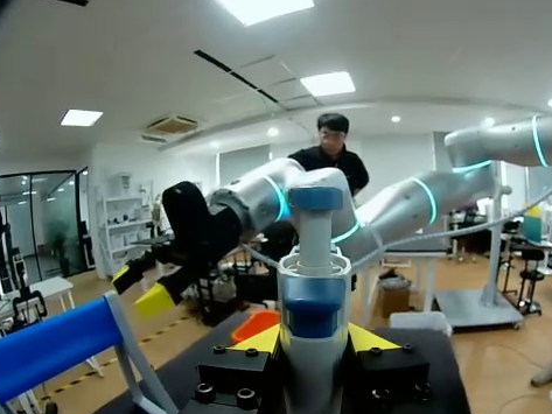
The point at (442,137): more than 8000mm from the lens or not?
No
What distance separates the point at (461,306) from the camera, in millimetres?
1673mm
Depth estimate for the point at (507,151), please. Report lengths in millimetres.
304mm
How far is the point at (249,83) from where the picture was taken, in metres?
2.821m
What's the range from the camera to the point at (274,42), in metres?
1.955m
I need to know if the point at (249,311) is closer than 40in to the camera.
No
